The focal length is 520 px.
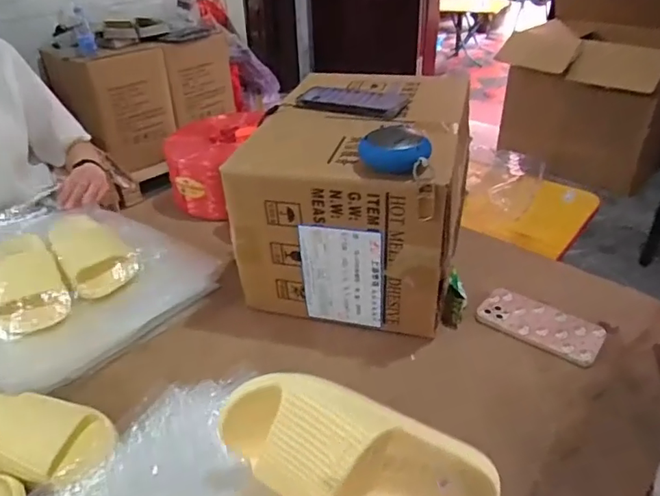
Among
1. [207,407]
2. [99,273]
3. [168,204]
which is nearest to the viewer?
[207,407]

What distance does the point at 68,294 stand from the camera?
0.747 metres

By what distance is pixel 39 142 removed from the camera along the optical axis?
3.629ft

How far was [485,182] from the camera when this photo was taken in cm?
100.3

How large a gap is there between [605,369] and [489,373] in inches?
6.30

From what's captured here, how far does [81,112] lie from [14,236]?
149.8 centimetres

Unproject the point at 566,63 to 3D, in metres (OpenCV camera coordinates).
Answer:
(0.822, -0.641, 1.808)

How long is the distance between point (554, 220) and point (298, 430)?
0.664 meters

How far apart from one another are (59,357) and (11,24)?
1.896 m

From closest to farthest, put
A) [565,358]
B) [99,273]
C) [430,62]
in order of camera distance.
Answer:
[565,358] → [99,273] → [430,62]

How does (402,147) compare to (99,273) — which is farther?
(99,273)

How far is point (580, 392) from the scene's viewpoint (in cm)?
63.0

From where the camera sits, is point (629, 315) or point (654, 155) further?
point (654, 155)

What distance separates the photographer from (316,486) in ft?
1.458

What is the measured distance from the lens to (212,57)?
228.4 centimetres

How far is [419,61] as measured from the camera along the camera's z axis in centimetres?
263.2

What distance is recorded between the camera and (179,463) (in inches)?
20.94

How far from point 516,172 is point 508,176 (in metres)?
0.016

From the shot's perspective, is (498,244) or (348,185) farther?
(498,244)

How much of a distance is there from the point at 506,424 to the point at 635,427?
0.526 ft

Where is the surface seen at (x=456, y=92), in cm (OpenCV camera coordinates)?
(19.3, -23.8, 79.4)

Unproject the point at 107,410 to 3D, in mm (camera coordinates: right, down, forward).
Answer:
(-261, 190, 609)

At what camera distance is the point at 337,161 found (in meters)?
0.630
